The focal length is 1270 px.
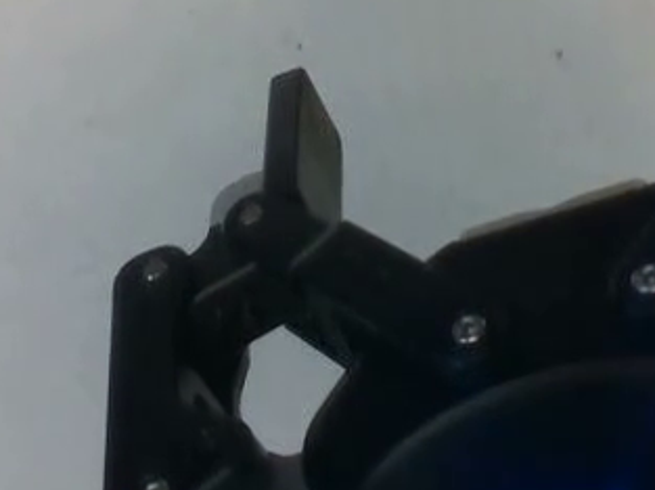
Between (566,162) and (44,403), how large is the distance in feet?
0.950

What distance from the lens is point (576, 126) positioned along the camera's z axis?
48.2 cm

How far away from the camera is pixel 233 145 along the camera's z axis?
511 mm

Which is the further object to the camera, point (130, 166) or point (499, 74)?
point (130, 166)

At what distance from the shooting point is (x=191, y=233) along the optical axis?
544 mm

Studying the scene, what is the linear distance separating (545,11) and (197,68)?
13.4 cm

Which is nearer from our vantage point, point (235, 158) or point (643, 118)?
point (643, 118)

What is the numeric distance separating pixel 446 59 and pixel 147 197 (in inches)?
5.71

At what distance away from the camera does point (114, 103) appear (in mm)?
506

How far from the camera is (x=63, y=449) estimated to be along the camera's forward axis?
652 millimetres

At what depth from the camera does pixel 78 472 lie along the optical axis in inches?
26.10

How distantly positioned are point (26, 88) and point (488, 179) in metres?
0.187

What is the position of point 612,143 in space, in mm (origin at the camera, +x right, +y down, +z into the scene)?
(109, -39, 485)

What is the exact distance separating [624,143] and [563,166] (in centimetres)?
2.5

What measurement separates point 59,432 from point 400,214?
9.01 inches

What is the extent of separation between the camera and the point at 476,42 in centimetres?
46.4

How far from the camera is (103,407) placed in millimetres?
628

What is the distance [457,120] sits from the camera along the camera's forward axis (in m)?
0.487

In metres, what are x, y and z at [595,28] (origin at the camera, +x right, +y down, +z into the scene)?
(0.097, -0.078, 0.454)

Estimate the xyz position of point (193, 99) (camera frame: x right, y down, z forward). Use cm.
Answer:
(-5.3, -5.7, 49.9)
